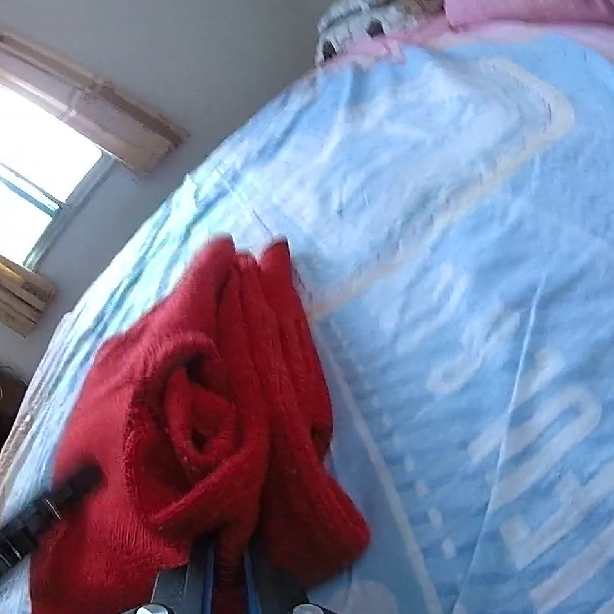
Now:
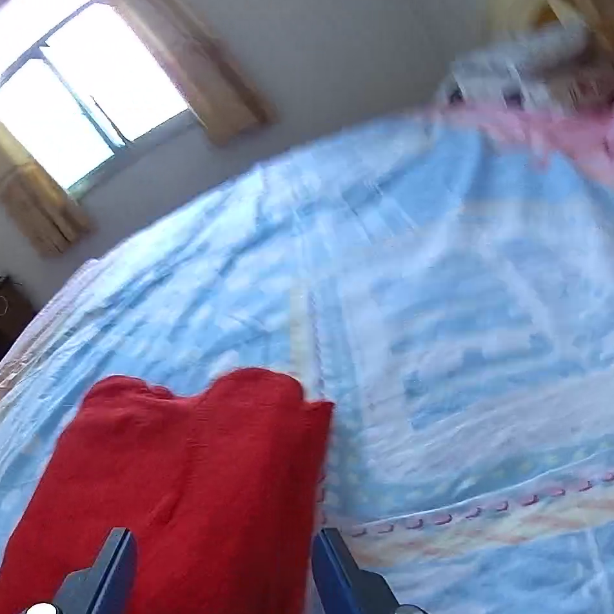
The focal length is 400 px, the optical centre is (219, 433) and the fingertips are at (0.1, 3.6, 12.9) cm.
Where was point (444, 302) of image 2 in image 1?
[346, 160]
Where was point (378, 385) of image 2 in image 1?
[318, 222]
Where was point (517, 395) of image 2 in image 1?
[409, 170]
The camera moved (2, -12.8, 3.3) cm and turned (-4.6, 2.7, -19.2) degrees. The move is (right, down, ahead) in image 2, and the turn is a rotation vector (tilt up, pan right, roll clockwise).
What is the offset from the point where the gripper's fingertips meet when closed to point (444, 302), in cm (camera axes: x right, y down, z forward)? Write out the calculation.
Match in image 1: (346, 160)
Lens distortion: too large to triangulate
Depth ~ 24.7 cm
Right of the camera ~ 16.4 cm
Down from the camera ~ -9.6 cm
Offset = (right, down, depth) - fingertips = (16.4, -9.6, 24.7) - (0.1, 3.6, 12.9) = (16.3, -13.2, 11.8) cm
Between the fingers? no
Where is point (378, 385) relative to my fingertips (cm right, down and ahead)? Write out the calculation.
Match in image 1: (318, 222)
Lens distortion: too large to triangulate
Depth ~ 23.7 cm
Right of the camera ~ 10.0 cm
Down from the camera ~ -3.1 cm
Offset = (right, down, depth) - fingertips = (10.0, -3.1, 23.7) - (0.1, 3.6, 12.9) = (9.9, -6.7, 10.8) cm
Between the fingers? no
